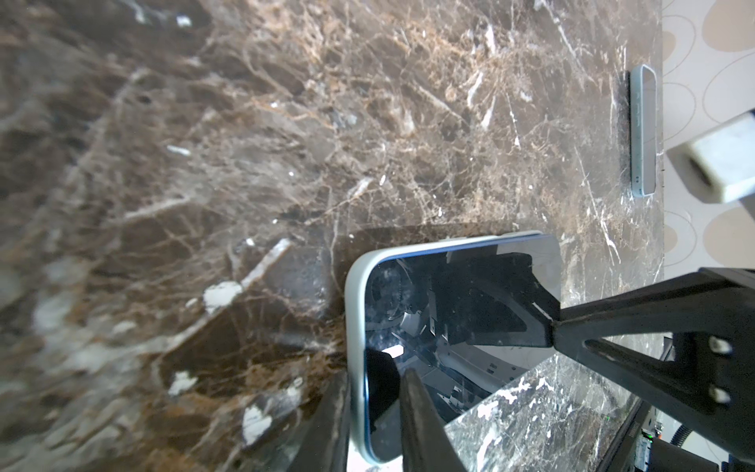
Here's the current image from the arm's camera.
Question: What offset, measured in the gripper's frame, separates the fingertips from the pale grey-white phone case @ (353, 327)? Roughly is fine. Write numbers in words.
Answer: left six millimetres, then up twenty millimetres, then forward seven millimetres

